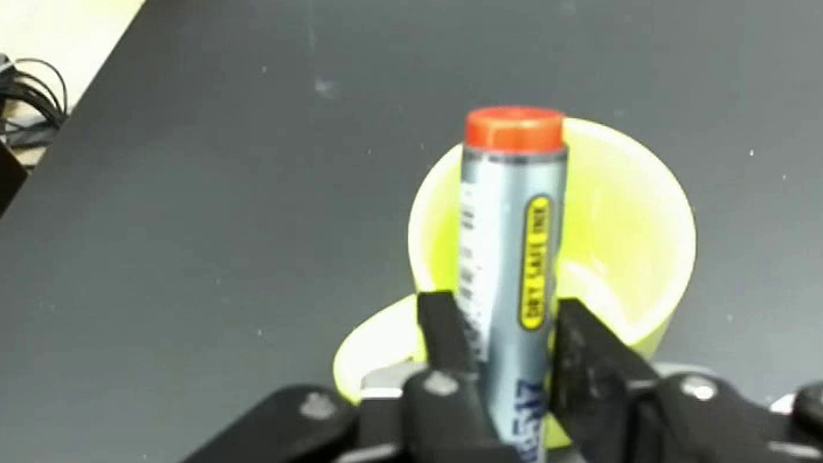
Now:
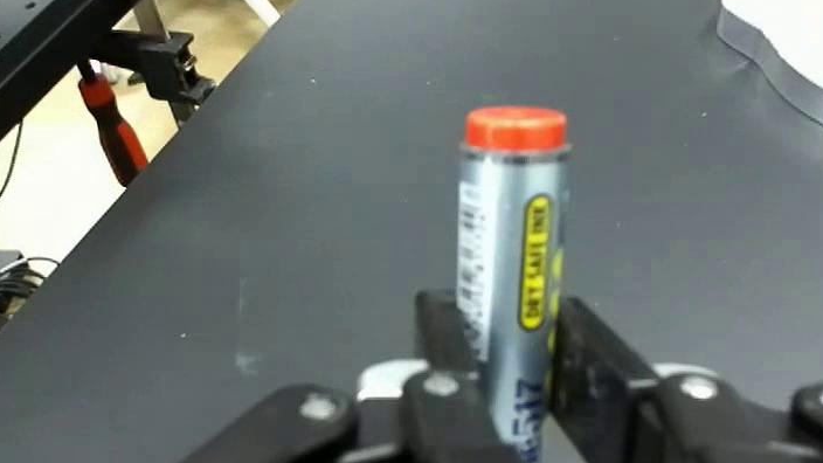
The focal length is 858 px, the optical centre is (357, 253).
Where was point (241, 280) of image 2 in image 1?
[307, 18]
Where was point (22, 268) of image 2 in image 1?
[11, 71]
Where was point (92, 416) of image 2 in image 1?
[197, 140]
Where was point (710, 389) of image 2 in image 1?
on the gripper
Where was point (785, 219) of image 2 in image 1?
out of view
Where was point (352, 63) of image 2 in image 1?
out of view
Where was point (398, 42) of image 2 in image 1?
out of view
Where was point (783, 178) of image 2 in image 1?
out of view
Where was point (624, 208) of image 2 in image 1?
out of view
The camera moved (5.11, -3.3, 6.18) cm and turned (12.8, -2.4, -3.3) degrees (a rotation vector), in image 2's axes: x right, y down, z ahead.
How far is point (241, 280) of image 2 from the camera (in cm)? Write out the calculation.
Match in image 1: (307, 18)
Lens distortion: small
With the camera's turn undone = (307, 18) rotated by (-12.8, 2.4, 3.3) degrees = (352, 214)
Parallax in x = 352 - 241 = 111 px
Pixels from centre = 352 - 357 = -5 px
Depth = (focal length * move right - pixels from centre * move ahead) / parallax = (858 * 5.11 - (-5) * 6.18) / 111 = (4384.38 - (-30.9)) / 111 = 4415.28 / 111 = 39.8 cm
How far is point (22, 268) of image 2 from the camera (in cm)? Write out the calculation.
Match in image 1: (11, 71)
Lens distortion: small
With the camera's turn undone = (11, 71) rotated by (-12.8, 2.4, 3.3) degrees = (65, 249)
Parallax in x = 65 - 22 = 43 px
Pixels from centre = 65 - 357 = -292 px
Depth = (focal length * move right - pixels from centre * move ahead) / parallax = (858 * 5.11 - (-292) * 6.18) / 43 = (4384.38 - (-1804.56)) / 43 = 6188.94 / 43 = 143.9 cm
